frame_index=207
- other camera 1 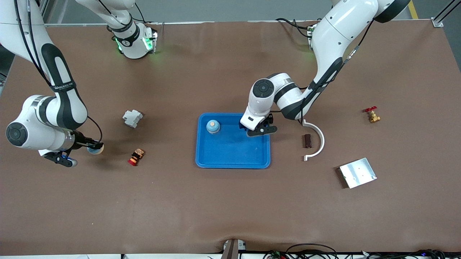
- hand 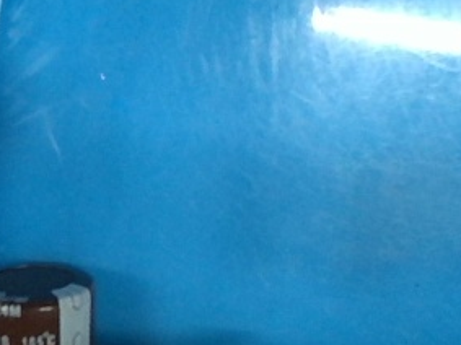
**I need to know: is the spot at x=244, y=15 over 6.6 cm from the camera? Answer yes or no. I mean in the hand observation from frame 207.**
yes

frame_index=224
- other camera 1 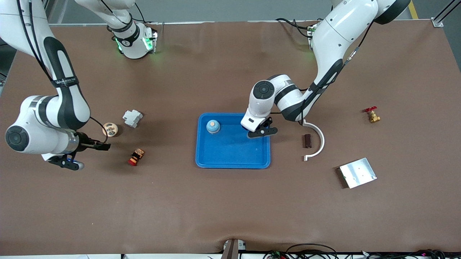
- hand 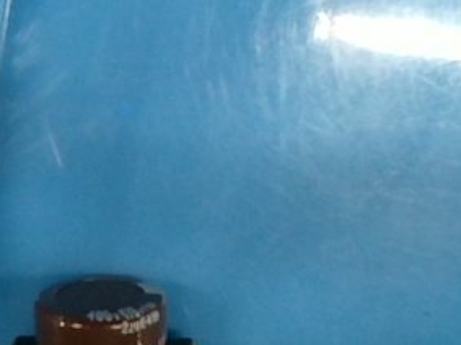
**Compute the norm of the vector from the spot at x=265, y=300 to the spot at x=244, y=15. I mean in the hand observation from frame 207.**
7.2 cm

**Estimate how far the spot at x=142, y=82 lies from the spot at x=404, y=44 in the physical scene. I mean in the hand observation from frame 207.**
6.5 cm

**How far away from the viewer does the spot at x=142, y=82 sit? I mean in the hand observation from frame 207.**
15.2 cm

